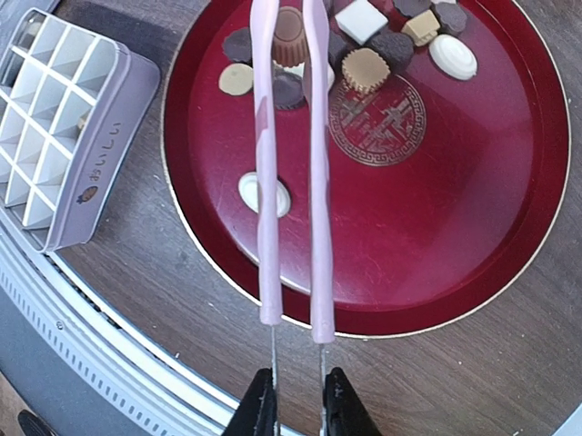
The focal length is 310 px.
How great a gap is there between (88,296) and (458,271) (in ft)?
1.099

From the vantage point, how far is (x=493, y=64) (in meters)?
0.184

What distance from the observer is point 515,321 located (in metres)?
0.205

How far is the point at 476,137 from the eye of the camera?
0.194 metres

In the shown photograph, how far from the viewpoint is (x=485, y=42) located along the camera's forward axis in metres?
0.183

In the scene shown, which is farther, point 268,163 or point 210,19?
point 210,19

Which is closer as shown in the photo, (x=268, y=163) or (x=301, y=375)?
(x=268, y=163)

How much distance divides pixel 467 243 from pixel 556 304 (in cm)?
12.1

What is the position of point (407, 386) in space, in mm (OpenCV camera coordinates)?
(95, 145, 223)

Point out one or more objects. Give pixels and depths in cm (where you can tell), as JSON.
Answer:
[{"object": "white box", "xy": [55, 119]}, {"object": "red plate", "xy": [436, 228], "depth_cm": 20.5}]

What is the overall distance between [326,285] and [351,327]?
0.465 ft

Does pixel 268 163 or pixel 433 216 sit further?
pixel 433 216

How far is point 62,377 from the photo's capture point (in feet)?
0.900

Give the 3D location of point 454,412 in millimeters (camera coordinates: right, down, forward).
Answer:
(148, 184, 220)

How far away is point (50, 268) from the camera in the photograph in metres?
0.260

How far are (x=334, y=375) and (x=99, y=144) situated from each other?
220 millimetres

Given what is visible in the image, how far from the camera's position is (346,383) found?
0.078 meters

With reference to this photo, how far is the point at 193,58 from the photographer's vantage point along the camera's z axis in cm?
20.3
